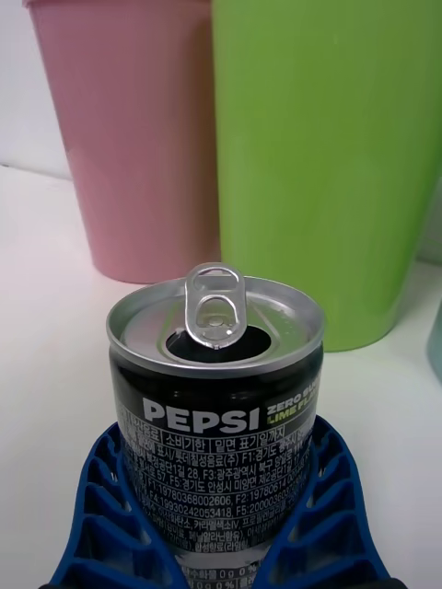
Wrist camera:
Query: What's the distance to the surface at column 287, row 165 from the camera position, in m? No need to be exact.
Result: 0.20 m
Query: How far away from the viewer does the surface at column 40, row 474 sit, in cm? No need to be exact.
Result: 19 cm
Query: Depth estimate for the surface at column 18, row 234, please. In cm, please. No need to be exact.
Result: 46 cm
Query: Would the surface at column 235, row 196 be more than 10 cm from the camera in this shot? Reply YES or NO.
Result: YES
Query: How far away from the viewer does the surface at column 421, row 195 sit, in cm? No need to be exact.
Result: 21 cm
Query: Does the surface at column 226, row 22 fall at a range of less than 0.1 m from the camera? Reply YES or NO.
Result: NO
